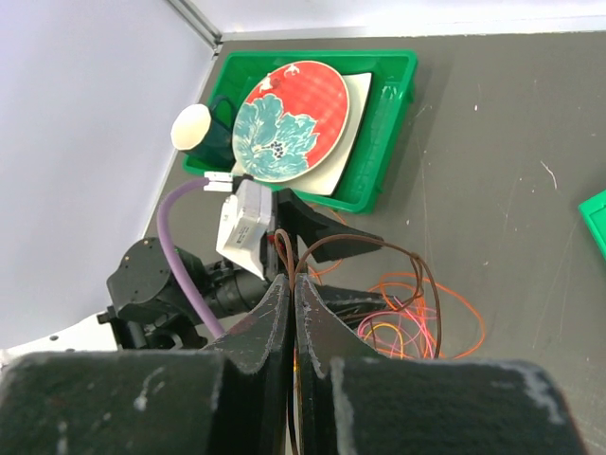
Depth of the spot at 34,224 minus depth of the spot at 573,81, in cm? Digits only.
20

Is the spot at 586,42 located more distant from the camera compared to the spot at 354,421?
Yes

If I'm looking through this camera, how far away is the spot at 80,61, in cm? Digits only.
66

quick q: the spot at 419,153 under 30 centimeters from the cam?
No

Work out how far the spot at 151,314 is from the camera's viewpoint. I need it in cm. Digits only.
31

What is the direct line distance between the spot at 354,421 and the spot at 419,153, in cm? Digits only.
55

